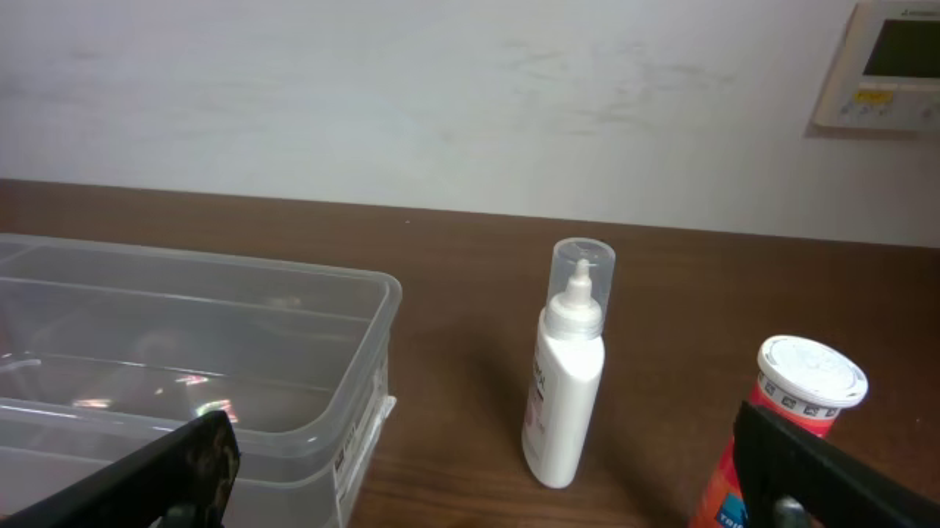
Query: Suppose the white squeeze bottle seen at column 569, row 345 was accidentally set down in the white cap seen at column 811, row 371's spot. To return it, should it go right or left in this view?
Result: left
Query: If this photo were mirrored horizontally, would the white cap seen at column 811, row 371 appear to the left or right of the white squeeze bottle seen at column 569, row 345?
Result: left
